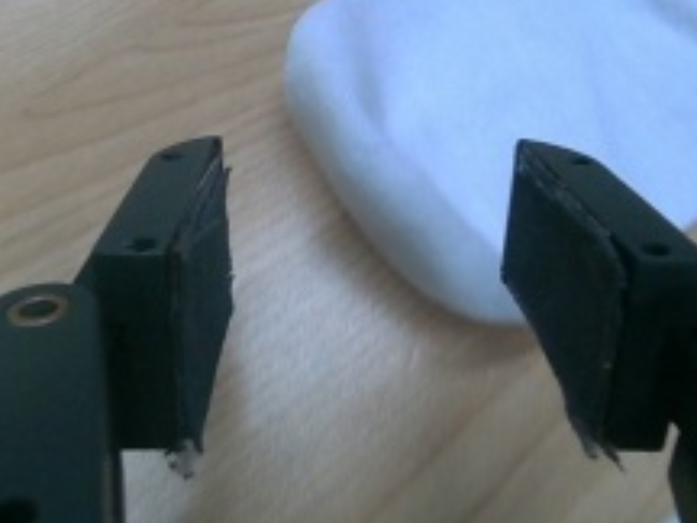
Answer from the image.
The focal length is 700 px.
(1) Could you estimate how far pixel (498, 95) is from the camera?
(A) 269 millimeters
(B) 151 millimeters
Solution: (B)
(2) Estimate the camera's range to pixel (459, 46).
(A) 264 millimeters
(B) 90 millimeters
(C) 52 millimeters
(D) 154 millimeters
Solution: (D)
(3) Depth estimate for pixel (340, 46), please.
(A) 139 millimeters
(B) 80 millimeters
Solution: (A)
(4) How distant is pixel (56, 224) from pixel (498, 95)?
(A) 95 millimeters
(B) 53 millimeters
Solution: (A)
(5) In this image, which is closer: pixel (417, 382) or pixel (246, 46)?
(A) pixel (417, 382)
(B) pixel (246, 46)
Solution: (A)
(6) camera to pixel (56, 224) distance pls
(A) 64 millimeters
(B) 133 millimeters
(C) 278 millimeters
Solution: (B)
